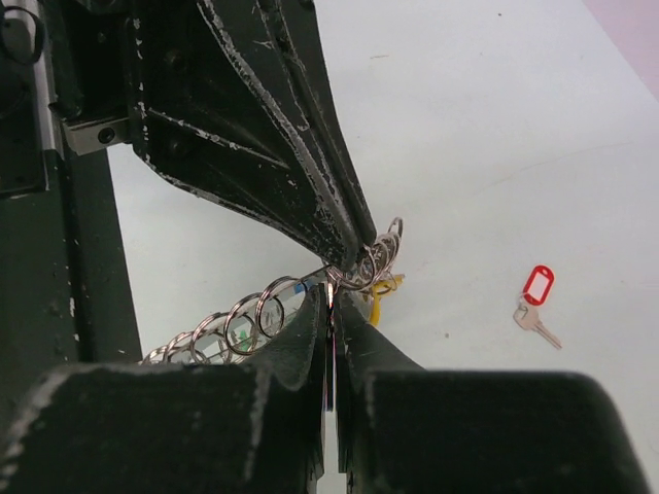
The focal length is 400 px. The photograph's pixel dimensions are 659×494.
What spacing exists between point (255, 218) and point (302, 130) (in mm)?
38

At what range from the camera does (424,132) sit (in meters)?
0.45

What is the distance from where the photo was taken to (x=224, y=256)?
0.35m

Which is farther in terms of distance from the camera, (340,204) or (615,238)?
(615,238)

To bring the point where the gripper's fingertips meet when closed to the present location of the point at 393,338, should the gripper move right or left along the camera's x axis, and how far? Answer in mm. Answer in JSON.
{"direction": "right", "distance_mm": 53}

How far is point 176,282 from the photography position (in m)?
0.33

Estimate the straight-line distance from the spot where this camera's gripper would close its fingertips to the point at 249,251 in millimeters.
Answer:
221

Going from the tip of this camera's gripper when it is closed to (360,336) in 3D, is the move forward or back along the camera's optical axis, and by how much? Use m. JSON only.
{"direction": "back", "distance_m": 0.053}

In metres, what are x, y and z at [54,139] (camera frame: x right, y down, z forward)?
(-0.253, -0.100, 0.360)

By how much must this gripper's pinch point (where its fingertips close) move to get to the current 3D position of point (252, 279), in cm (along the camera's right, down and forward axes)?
(-6.9, 0.9, 19.8)

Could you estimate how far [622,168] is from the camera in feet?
1.60

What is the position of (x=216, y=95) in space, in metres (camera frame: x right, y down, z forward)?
(-0.037, -0.048, 0.125)

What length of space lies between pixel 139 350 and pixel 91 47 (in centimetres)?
24.8

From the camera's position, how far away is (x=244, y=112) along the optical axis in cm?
12.2

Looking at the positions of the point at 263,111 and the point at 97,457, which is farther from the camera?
the point at 263,111

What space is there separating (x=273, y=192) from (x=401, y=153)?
1.062ft

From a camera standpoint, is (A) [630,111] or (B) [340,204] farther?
(A) [630,111]

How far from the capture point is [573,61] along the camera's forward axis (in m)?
0.55

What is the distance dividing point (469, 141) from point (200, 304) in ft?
1.11

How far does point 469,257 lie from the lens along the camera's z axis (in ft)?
1.30

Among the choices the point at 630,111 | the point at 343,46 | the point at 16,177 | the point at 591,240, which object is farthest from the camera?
the point at 630,111

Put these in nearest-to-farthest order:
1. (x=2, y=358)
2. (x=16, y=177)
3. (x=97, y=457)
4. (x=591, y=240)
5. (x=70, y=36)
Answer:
(x=97, y=457)
(x=70, y=36)
(x=2, y=358)
(x=16, y=177)
(x=591, y=240)

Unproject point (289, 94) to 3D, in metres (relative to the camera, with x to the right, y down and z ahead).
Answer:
(-0.012, -0.044, 0.113)

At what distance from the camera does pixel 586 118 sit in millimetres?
512

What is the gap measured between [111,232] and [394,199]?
0.26 meters

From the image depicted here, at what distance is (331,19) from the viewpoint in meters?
0.49

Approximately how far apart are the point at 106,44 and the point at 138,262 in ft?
0.80
